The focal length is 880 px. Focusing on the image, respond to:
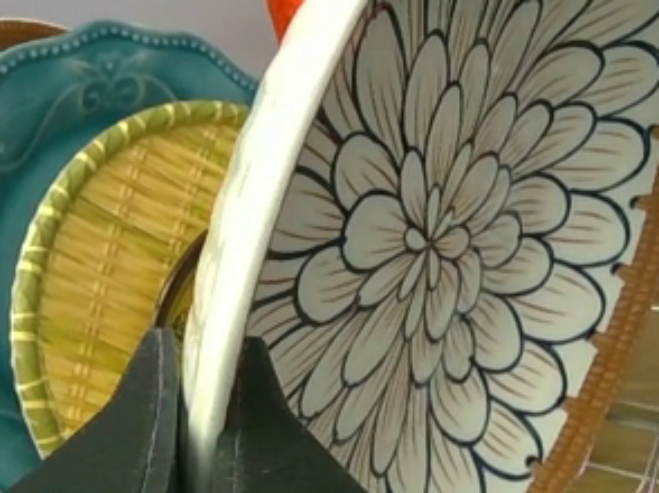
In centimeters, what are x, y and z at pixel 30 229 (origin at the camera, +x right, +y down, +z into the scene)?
(-10.1, -0.6, 28.8)

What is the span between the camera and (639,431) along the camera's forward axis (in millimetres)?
660

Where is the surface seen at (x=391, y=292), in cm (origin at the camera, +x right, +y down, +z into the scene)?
(1.3, 1.0, 19.9)

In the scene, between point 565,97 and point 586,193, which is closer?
point 565,97

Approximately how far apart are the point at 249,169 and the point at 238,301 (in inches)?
0.66

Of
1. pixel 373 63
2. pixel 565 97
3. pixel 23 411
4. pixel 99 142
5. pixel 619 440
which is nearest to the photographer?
pixel 373 63

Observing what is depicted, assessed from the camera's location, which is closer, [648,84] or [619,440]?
[648,84]

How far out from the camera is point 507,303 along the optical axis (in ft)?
0.820

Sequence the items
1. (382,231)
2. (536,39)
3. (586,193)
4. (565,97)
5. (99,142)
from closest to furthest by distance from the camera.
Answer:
1. (382,231)
2. (536,39)
3. (565,97)
4. (586,193)
5. (99,142)

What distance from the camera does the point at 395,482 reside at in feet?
0.710

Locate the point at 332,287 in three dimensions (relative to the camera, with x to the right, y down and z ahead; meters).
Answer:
(0.000, 0.008, 0.179)

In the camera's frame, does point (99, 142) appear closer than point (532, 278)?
No

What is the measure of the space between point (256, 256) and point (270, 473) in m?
0.025

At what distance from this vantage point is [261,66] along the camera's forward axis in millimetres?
842

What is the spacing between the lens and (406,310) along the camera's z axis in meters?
0.207

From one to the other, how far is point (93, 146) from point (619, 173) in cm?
17.3

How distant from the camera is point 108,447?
93 millimetres

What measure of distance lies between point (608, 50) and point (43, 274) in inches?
7.35

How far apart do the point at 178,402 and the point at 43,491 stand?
0.100 ft

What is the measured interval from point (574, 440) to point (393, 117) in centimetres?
13.1

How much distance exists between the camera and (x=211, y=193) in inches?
13.66

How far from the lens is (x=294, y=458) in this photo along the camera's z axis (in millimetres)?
91

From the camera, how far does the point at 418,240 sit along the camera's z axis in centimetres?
20.2
